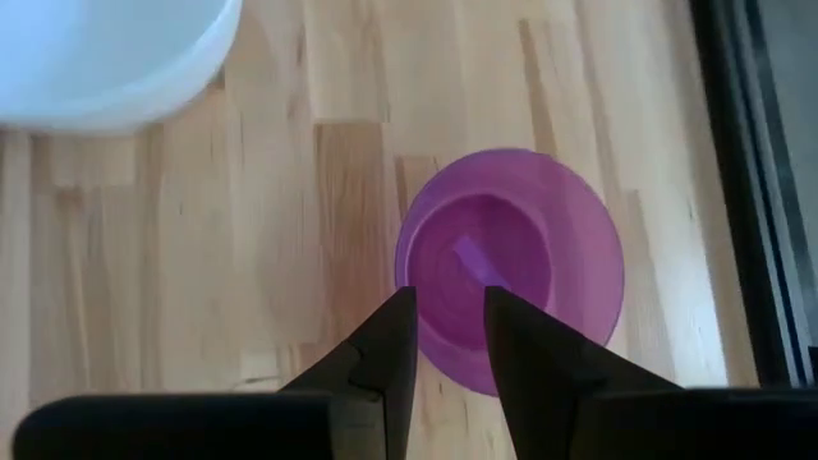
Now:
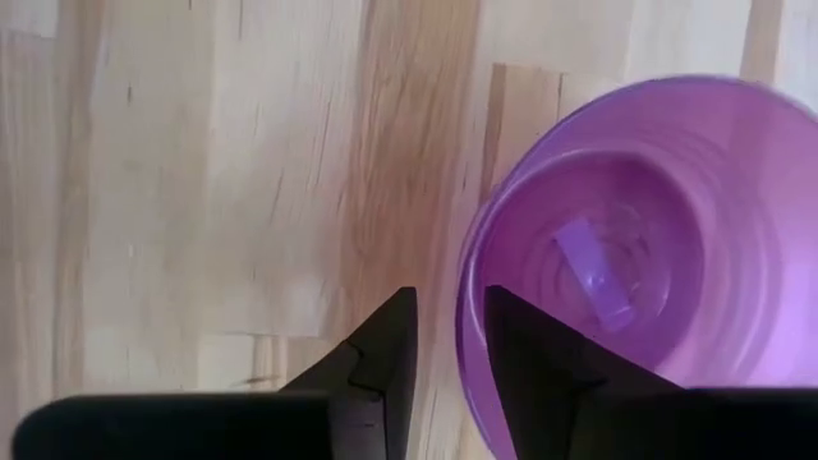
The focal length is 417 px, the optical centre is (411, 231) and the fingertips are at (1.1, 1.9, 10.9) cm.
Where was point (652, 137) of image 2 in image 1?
[494, 183]
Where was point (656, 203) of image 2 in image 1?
[508, 220]
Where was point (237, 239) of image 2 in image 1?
[256, 285]
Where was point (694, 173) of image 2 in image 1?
[526, 201]
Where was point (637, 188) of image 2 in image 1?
[494, 213]
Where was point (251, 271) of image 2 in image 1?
[268, 304]
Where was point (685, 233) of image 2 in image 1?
[530, 235]
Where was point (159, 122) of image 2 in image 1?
[200, 221]
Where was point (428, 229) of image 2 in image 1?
[375, 260]
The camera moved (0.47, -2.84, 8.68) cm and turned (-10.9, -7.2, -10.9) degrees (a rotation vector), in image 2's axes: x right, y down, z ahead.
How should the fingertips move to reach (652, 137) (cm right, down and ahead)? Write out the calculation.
Match in image 1: (494, 183)
Lens distortion: small
Without the rotation = (494, 183) rotated by (10.9, 7.2, 10.9) degrees = (571, 120)
Parallax in x = 571 − 652 = -81 px
Pixels from centre = 571 − 411 = 160 px
Depth = (focal length × move right − pixels from centre × move ahead) / parallax = (417 × 0.47 − 160 × 8.68) / (-81) = (195.99 − 1388.8) / (-81) = -1192.81 / (-81) = 14.7 cm
Right of the camera = (x − centre x) × depth / focal length = (652 − 411) × 14.7 / 417 = 8.5 cm
Down from the camera = (y − centre y) × depth / focal length = (137 − 231) × 14.7 / 417 = -3.3 cm
From the fingertips = (right, down, depth) − fingertips = (8.5, -3.3, 14.7) − (1.1, 1.9, 10.9) = (7.4, -5.2, 3.8) cm
Between the fingers? no
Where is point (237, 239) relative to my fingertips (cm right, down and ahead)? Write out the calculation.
Match in image 1: (256, 285)
Lens distortion: small
Without the rotation = (256, 285) rotated by (10.9, 7.2, 10.9) degrees = (313, 181)
Parallax in x = 313 − 237 = 76 px
Pixels from centre = 313 − 411 = -98 px
Depth = (focal length × move right − pixels from centre × move ahead) / parallax = (417 × 0.47 − (-98) × 8.68) / 76 = (195.99 − (-850.64)) / 76 = 1046.63 / 76 = 13.8 cm
Right of the camera = (x − centre x) × depth / focal length = (237 − 411) × 13.8 / 417 = -5.8 cm
Down from the camera = (y − centre y) × depth / focal length = (239 − 231) × 13.8 / 417 = 0.3 cm
From the fingertips = (right, down, depth) − fingertips = (-5.8, 0.3, 13.8) − (1.1, 1.9, 10.9) = (-6.9, -1.6, 2.9) cm
Between the fingers? no
